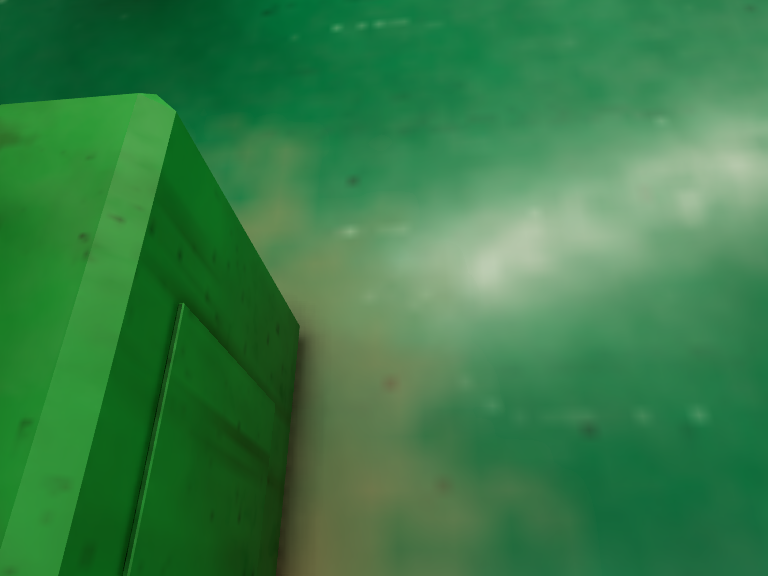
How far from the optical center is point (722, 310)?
73.8 centimetres

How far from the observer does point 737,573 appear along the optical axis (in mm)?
603

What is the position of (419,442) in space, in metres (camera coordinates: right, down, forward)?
(0.042, 0.183, 0.705)

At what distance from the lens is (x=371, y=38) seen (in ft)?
3.472

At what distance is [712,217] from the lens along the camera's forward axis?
802 mm

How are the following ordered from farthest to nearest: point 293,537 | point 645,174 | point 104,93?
point 104,93 > point 645,174 > point 293,537

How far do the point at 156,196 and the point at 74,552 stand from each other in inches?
8.84

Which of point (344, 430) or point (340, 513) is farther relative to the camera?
point (344, 430)

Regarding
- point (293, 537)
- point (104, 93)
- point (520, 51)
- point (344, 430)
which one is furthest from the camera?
point (104, 93)

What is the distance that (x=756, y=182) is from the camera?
820mm

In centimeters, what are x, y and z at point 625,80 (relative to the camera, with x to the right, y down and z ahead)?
(38.1, -32.7, 93.8)

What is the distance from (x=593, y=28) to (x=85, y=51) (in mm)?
935

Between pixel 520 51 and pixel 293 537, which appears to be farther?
pixel 520 51

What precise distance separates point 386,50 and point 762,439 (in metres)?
0.809

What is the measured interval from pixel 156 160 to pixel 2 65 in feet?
3.251

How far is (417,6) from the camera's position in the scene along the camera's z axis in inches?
42.72

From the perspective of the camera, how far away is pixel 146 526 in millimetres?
370

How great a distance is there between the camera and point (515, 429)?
69.8 cm

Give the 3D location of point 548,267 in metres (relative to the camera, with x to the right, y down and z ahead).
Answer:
(0.220, -0.027, 0.796)

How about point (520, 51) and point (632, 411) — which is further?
point (520, 51)

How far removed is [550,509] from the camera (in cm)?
65.2

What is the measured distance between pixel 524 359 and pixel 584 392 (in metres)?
0.079

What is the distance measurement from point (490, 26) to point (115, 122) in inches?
31.40
